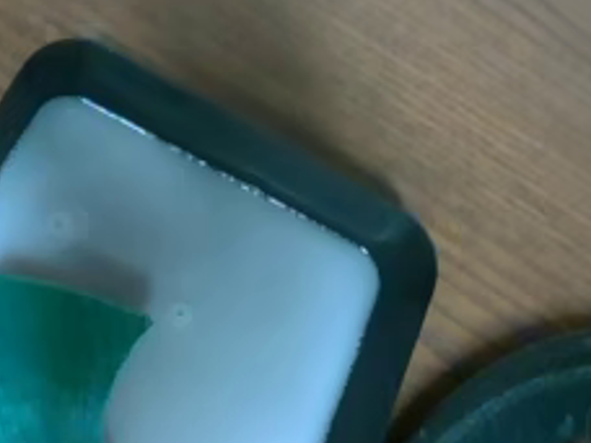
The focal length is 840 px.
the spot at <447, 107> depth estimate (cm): 43
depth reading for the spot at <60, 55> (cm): 32
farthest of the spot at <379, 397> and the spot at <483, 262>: spot at <483, 262>
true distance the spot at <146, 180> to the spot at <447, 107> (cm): 16
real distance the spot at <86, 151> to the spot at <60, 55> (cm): 5
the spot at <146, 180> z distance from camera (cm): 36
